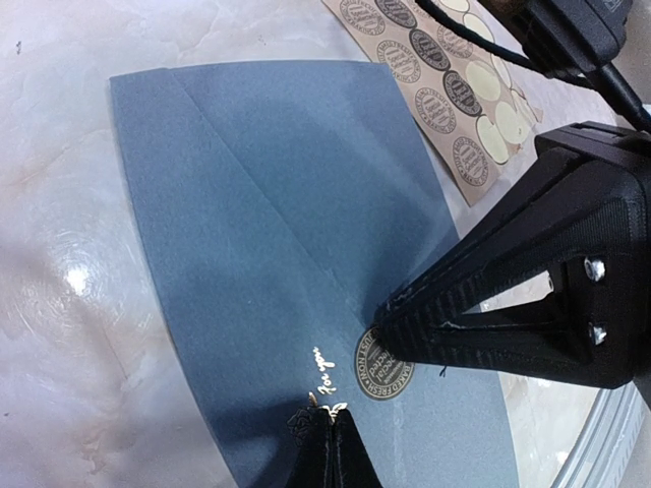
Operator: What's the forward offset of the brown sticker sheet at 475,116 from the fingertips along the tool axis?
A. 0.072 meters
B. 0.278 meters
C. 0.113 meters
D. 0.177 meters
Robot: C
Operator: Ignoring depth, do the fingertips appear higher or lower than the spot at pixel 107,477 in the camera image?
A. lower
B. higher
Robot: B
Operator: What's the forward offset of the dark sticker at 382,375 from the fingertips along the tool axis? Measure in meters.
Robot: 0.018 meters
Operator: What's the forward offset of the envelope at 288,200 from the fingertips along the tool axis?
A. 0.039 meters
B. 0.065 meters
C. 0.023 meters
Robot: A
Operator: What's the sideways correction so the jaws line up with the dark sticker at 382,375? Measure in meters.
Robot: right by 0.017 meters
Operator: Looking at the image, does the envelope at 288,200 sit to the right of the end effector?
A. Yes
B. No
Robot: B
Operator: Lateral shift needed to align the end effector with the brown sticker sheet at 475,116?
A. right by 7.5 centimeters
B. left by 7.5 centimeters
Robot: A
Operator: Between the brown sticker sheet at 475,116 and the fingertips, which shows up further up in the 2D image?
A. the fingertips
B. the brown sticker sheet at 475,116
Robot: B
